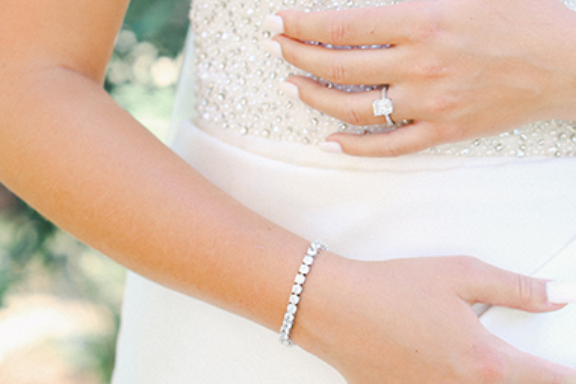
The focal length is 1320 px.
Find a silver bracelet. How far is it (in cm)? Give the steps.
Location: (298, 292)
Edge pixels: (281, 342), (315, 241)
Apparent size = √((315 − 281)² + (342 − 241)²) = 107 px
Actual size ≈ 5.8 cm
Distance = focal length × actual size ÷ apparent size = 1320 × 5.8 ÷ 107 = 71.6 cm
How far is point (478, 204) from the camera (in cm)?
79.9
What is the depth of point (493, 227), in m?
0.80
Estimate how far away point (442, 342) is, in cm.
70.4
